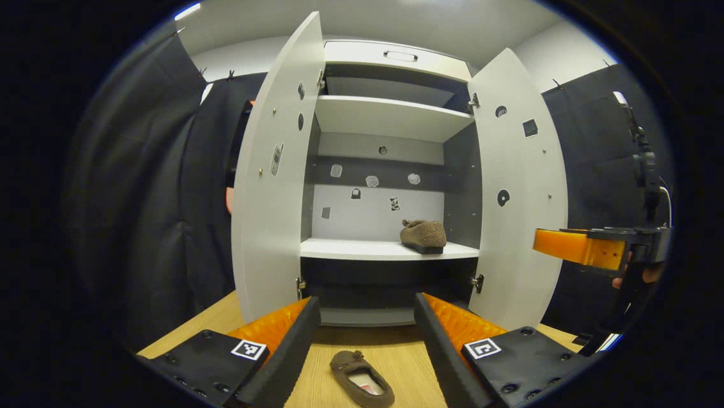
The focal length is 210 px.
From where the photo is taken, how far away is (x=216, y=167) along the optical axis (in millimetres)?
892

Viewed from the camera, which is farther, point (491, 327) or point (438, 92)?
point (438, 92)

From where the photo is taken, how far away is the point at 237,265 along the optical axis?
22.0 cm

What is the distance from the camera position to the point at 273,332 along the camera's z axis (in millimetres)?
89

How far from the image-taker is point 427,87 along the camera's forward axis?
0.643m

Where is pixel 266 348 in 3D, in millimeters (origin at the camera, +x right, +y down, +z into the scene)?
(-47, 79, 68)

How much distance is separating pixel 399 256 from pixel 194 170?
3.564ft

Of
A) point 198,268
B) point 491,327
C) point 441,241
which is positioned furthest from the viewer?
point 198,268

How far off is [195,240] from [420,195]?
3.794ft

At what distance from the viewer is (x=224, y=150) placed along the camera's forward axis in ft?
2.967

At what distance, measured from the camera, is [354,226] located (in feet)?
2.758

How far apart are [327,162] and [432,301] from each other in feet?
2.530

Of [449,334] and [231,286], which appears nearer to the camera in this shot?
[449,334]

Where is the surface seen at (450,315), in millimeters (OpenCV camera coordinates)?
(58, 83, 107)

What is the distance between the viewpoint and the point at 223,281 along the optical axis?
0.896 metres

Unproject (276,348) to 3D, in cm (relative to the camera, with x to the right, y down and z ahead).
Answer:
(-4.4, 8.4, 7.3)

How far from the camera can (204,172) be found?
0.849m

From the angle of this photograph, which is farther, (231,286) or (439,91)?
(231,286)

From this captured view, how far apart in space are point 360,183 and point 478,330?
0.782 m

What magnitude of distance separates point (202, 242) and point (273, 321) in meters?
1.081

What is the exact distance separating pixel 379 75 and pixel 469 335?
80.4cm

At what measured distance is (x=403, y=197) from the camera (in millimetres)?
860

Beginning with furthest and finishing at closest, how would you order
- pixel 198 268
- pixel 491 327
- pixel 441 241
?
pixel 198 268 → pixel 441 241 → pixel 491 327
